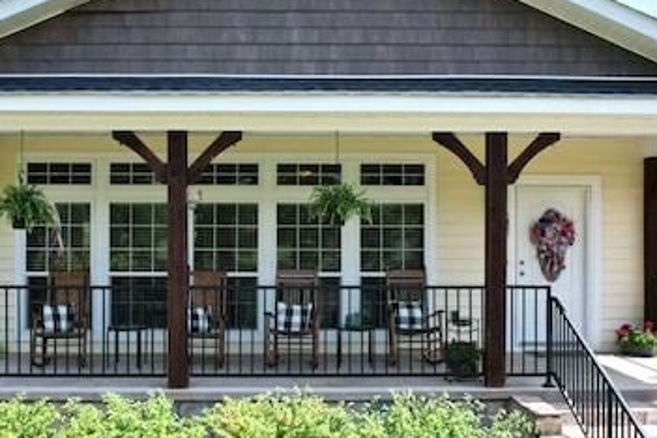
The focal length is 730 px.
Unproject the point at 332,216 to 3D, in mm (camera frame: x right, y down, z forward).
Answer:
(39, -31, 7983)

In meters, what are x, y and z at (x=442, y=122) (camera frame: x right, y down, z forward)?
(1.04, -0.88, 6.69)

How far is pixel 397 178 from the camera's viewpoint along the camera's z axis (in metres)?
9.02

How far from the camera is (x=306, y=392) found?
646cm

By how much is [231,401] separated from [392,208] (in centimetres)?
397

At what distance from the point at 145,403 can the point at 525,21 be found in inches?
206

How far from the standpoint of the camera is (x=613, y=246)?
366 inches

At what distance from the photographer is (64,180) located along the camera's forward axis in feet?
29.1

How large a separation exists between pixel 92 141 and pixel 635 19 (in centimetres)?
617

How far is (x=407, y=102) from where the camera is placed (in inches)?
256

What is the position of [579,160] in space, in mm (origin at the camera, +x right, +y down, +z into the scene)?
(3156, -742, 9235)

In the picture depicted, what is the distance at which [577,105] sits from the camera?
661 cm

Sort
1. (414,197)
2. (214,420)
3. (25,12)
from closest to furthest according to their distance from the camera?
(214,420)
(25,12)
(414,197)

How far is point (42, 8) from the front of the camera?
23.4 feet

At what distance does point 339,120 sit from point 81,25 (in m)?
2.86

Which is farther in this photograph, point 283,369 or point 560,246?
point 560,246

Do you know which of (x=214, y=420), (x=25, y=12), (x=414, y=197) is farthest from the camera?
(x=414, y=197)

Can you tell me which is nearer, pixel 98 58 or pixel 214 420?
pixel 214 420

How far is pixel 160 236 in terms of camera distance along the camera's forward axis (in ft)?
29.1

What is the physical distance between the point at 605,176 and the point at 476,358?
3.60 meters

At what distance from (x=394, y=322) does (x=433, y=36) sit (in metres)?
3.09

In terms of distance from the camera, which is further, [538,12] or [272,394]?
[538,12]

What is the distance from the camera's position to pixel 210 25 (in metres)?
7.33
